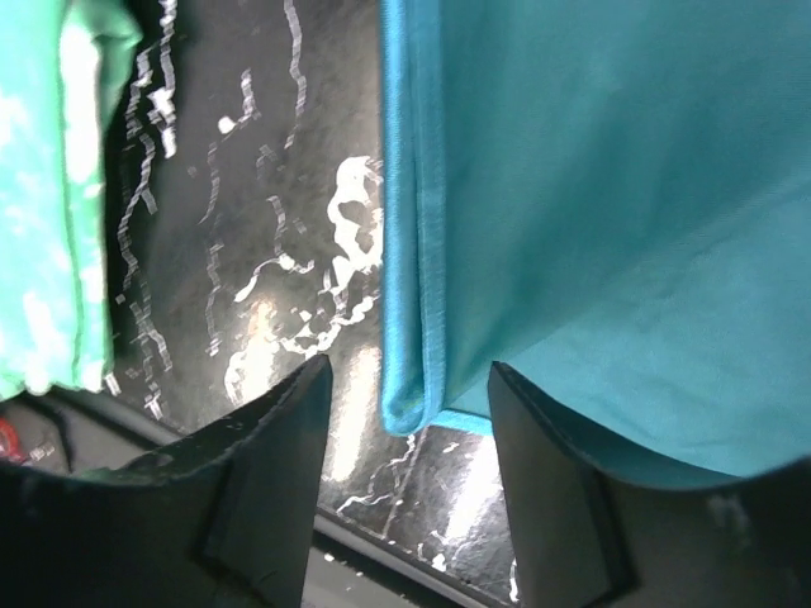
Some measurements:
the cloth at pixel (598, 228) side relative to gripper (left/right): right
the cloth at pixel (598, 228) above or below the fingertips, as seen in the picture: above
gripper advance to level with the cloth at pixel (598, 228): 0.037 meters
